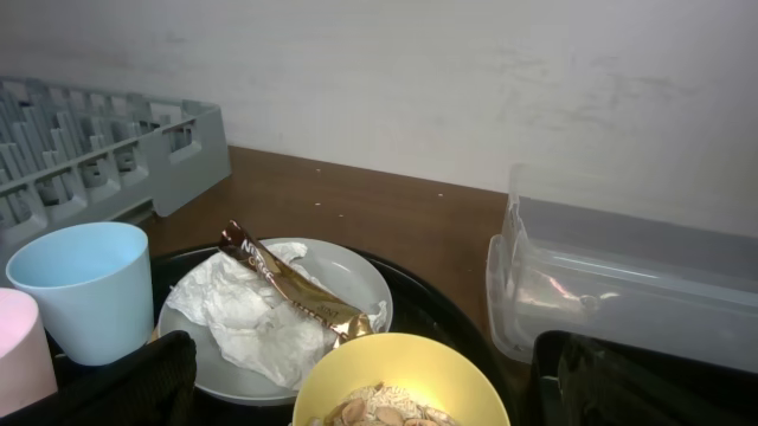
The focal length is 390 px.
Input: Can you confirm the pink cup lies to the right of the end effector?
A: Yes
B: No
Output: B
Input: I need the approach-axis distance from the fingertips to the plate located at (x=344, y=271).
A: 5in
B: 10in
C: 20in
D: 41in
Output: B
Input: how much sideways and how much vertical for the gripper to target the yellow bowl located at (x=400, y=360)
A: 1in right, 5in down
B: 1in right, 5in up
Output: A
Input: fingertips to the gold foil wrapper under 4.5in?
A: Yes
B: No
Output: B
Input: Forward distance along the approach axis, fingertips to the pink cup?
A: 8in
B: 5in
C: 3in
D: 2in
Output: C
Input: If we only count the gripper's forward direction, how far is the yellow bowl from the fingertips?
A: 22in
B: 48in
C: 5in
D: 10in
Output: C
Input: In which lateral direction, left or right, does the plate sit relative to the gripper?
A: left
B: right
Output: A
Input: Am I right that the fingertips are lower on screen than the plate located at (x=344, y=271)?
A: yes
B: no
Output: A
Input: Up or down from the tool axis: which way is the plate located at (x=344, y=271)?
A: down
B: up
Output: A
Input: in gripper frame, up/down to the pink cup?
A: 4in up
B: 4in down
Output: B
